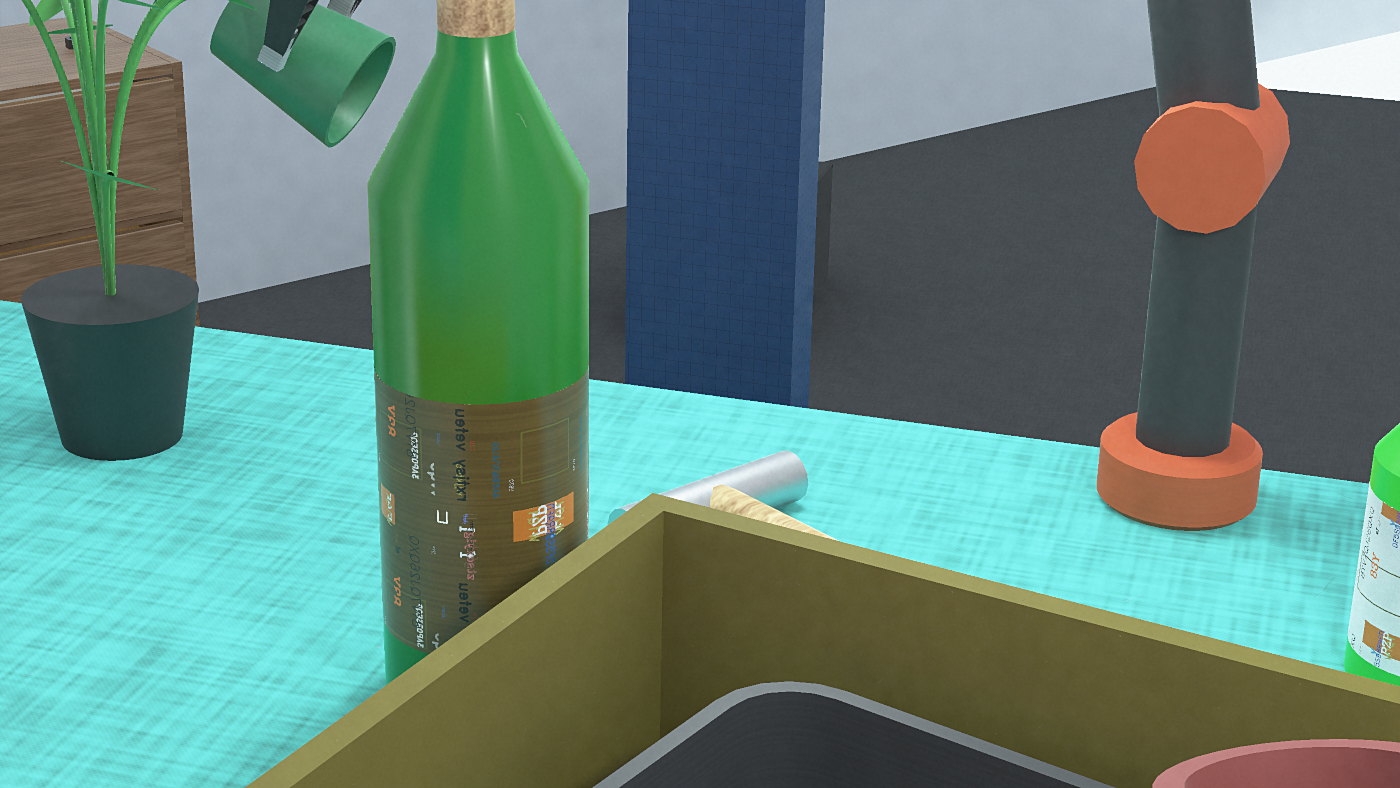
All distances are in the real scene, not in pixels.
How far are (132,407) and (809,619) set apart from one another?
47.3cm

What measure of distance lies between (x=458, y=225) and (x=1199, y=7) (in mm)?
404

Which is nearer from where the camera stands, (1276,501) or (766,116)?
(1276,501)

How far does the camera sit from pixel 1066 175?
4665 millimetres

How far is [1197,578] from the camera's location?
113.9 cm

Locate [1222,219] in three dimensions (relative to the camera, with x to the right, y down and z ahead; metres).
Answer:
(0.250, -0.083, 1.124)

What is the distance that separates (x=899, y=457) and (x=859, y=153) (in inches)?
139.99

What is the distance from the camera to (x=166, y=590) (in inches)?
43.56

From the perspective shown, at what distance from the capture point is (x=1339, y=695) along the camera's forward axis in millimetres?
804

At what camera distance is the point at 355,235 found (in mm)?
4068

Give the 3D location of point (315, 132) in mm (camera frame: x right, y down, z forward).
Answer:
(-216, -147, 1320)

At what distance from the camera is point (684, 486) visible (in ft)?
3.812

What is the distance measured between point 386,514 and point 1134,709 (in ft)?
1.042

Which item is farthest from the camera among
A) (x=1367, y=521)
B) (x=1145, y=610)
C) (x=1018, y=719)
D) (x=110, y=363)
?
(x=110, y=363)

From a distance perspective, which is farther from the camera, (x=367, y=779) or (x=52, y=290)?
(x=52, y=290)

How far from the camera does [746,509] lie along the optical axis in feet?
3.755

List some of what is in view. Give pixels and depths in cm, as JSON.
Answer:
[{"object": "cup", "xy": [309, 66], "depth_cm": 130.1}]

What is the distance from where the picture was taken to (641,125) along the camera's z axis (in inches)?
108.82
